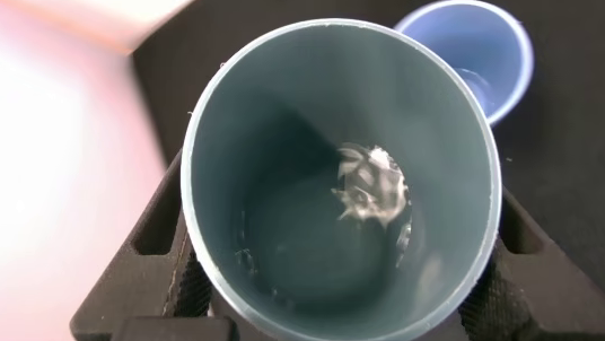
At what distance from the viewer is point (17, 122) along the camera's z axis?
0.310 meters

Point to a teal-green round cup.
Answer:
[342, 178]

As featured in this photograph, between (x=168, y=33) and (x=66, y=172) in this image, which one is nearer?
(x=66, y=172)

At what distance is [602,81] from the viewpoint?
0.265 meters

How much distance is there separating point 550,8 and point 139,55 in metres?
0.435

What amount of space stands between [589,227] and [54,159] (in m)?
0.434

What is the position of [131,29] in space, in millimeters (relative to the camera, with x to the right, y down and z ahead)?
(-215, -177, 443)

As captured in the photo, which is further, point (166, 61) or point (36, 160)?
point (166, 61)

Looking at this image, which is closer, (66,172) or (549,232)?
(549,232)

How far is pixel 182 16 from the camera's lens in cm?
43.0

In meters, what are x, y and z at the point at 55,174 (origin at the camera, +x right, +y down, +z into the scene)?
(-0.220, 0.004, 0.316)

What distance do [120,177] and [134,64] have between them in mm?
168

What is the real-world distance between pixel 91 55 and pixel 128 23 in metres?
0.059

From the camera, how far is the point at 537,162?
0.277 m

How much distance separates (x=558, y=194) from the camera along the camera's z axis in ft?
0.890

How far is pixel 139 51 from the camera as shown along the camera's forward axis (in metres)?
0.454

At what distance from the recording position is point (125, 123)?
1.337ft

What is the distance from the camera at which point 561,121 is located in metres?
0.273
